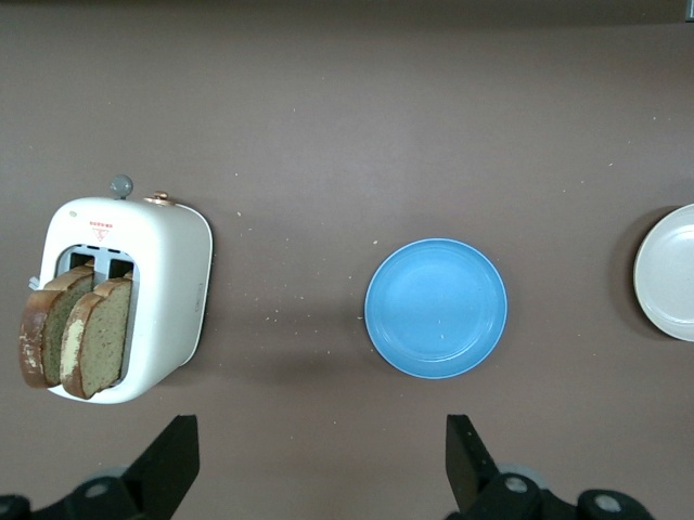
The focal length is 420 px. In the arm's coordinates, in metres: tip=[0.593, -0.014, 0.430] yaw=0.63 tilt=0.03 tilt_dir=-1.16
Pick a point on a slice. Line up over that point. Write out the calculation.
Slice: pixel (49, 306)
Going straight down, the gripper lands at: (345, 272)
Gap right in the image ≈ -0.261 m
Gap up in the image ≈ 0.007 m (measured parallel to the ground, though from here the point appears below the landing spot)
Image right, in the arm's axes = (cos(yaw), sin(yaw)) = (cos(0.63), sin(0.63)) = (0.808, 0.589)
Image up, in the arm's axes = (-sin(yaw), cos(yaw)) = (-0.589, 0.808)
Move = gap right · image right + gap up · image up = -0.261 · (0.808, 0.589) + 0.007 · (-0.589, 0.808) = (-0.215, -0.148) m
New position = tip + move = (0.593, -0.014) + (-0.215, -0.148) = (0.378, -0.162) m
Length of the move = √((-0.215)² + (-0.148)²) = 0.261 m
Lined up before moving (within 0.02 m)? 0.261 ≥ 0.02, so no
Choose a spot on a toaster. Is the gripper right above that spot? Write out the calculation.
Toaster: pixel (155, 238)
Going straight down, the gripper lands at: (345, 272)
Gap right in the image ≈ -0.193 m
Gap up in the image ≈ 0.061 m
Image right, in the arm's axes = (cos(yaw), sin(yaw)) = (cos(0.63), sin(0.63)) = (0.808, 0.589)
Image up, in the arm's axes = (-sin(yaw), cos(yaw)) = (-0.589, 0.808)
Move = gap right · image right + gap up · image up = -0.193 · (0.808, 0.589) + 0.061 · (-0.589, 0.808) = (-0.192, -0.064) m
New position = tip + move = (0.593, -0.014) + (-0.192, -0.064) = (0.401, -0.078) m
Length of the move = √((-0.192)² + (-0.064)²) = 0.202 m
Lined up (within 0.02 m)? 0.202 ≥ 0.02, so no
